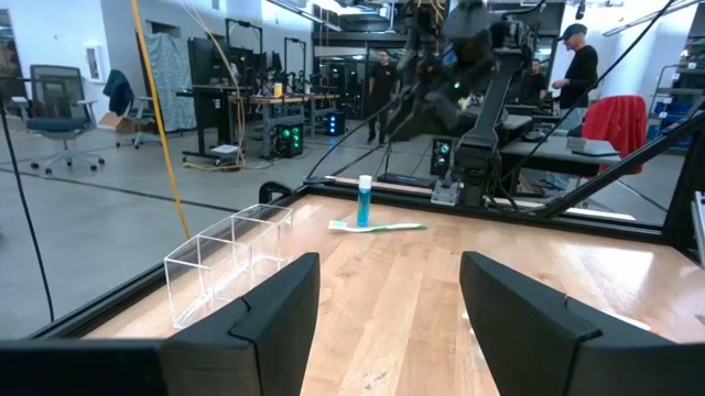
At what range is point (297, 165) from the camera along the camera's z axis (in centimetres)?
452.9

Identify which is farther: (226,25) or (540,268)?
(226,25)

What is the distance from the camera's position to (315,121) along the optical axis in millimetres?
5638

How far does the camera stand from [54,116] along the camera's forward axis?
3.819 metres

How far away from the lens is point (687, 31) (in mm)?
4327

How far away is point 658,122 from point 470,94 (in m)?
5.896

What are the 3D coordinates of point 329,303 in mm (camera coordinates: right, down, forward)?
(-30, 119, 416)

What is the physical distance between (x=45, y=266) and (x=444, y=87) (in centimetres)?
245.6

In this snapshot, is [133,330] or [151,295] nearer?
[133,330]

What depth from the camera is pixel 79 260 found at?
2094 millimetres

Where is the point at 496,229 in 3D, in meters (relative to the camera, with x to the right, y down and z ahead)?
(0.262, 0.052, 0.663)

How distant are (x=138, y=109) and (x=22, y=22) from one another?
4.657ft

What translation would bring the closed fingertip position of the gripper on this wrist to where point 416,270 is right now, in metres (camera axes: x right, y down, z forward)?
(0.076, 0.078, 0.393)

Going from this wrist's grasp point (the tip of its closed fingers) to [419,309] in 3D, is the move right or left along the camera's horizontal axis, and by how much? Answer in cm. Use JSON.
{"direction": "right", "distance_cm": 6.4}

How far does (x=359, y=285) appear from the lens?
45.8cm

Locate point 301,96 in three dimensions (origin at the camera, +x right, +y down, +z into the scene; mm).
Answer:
(-778, -1513, 5117)

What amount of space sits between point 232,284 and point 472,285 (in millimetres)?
401

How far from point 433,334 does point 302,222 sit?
13.59 inches

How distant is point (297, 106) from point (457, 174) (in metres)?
4.875

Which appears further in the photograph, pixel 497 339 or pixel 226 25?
pixel 226 25

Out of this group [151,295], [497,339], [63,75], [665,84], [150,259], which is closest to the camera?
[497,339]

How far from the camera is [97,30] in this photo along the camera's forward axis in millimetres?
4506

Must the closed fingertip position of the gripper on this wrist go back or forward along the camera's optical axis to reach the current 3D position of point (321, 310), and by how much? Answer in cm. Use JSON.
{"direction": "forward", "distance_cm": 29.2}

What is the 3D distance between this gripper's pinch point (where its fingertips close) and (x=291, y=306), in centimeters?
4.2

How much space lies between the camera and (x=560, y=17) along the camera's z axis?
417.8cm

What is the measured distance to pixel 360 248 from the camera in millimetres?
561

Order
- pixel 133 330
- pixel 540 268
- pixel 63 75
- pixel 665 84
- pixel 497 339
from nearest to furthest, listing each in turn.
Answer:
pixel 497 339 < pixel 133 330 < pixel 540 268 < pixel 63 75 < pixel 665 84
